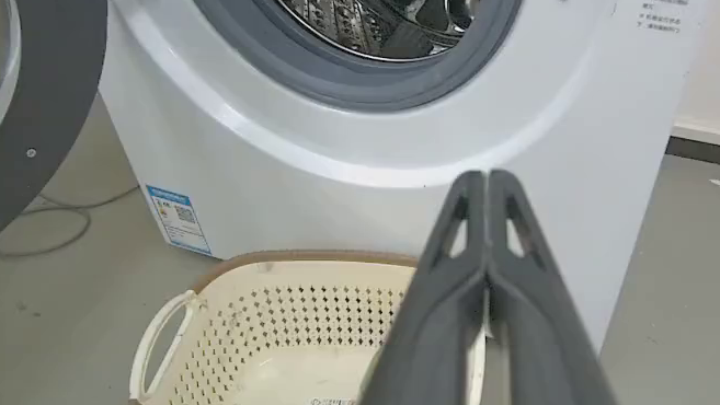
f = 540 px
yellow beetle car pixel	no yellow beetle car in view
pixel of the machine	[391, 138]
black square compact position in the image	black square compact not found
